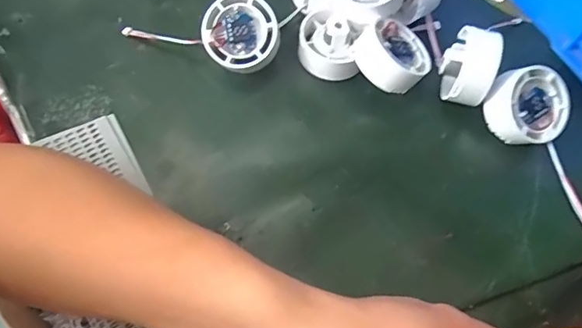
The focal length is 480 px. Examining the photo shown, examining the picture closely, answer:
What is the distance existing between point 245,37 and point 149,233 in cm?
16.8

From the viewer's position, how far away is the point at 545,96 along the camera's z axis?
1.123 feet

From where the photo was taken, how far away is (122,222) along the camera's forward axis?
0.240m

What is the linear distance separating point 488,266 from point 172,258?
20.7 cm

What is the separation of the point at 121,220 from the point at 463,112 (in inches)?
10.12

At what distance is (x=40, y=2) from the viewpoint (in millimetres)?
348

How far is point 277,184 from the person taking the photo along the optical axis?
330 mm

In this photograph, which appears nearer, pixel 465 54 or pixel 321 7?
pixel 465 54

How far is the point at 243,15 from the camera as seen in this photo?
1.113 ft

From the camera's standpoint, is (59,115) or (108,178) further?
(59,115)

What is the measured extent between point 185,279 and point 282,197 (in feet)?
0.359

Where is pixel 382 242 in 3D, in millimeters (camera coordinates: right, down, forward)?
(61, 52, 318)

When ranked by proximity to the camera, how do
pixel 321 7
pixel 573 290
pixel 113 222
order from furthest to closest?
pixel 321 7 > pixel 573 290 > pixel 113 222

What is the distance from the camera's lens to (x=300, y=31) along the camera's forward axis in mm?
364

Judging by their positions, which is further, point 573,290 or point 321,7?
point 321,7

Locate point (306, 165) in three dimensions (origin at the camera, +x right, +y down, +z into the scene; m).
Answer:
(0.011, 0.001, 0.339)

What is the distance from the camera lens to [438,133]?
357 mm

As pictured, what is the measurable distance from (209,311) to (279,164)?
13.2 cm

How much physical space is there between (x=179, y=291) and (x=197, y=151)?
0.122 metres

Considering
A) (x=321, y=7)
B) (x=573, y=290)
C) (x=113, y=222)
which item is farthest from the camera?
(x=321, y=7)

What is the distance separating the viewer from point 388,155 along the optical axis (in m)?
0.349

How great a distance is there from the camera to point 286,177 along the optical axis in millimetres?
333

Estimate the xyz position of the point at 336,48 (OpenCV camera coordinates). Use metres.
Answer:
(0.035, -0.088, 0.359)
